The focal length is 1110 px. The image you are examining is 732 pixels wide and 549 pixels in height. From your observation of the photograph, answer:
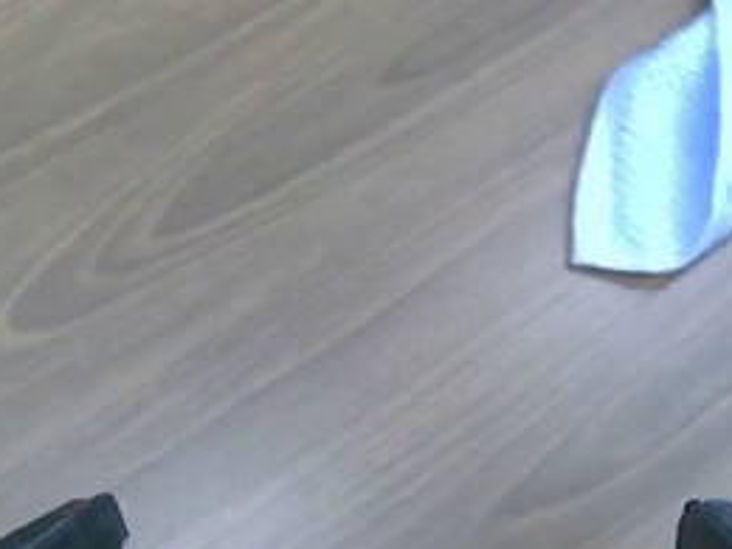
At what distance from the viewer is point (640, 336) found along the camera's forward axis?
37.5cm

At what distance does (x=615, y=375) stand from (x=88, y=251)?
0.603 ft

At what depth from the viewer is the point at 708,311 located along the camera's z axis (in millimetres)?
378

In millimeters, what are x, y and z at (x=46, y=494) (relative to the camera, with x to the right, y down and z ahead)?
(-104, 72, 361)

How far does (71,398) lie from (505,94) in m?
0.183

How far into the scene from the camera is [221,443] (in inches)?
14.39

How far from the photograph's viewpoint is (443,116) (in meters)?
0.396

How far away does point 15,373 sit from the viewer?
0.372 meters

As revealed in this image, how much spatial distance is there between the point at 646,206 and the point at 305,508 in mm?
157

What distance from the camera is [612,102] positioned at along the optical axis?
39.1cm

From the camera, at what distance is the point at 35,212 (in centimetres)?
38.6

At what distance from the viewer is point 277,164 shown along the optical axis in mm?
391

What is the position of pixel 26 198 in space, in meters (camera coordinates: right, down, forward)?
(-0.115, -0.025, 0.388)

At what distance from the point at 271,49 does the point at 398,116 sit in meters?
0.051

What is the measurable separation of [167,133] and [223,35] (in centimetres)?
4.1

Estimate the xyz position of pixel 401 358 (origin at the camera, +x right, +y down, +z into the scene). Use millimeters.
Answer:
(12, 29, 373)

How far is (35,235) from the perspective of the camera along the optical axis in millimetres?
384
